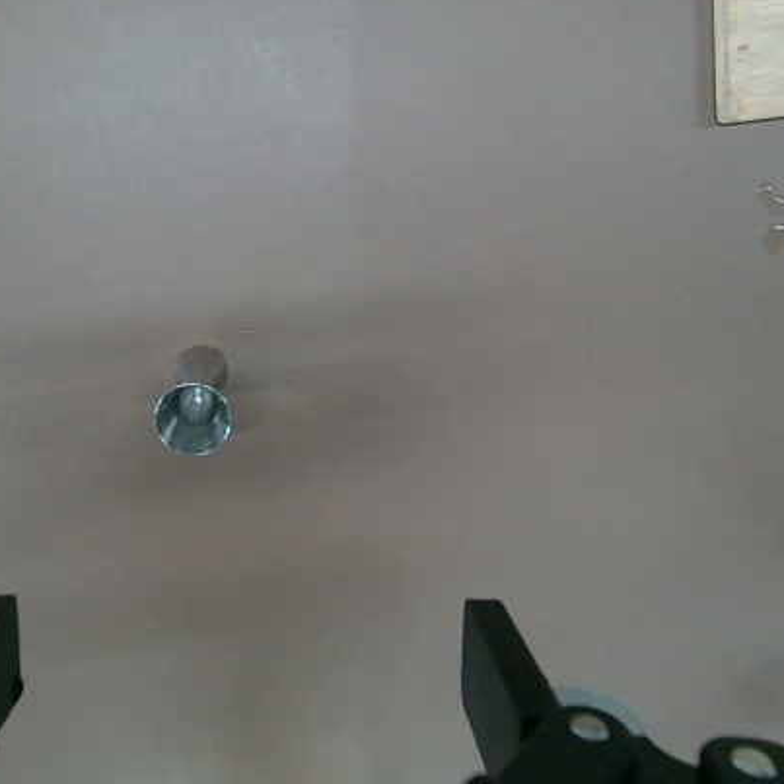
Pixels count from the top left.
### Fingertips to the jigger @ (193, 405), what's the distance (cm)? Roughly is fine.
Around 39 centimetres.

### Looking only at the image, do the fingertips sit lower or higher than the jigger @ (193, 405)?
Lower.

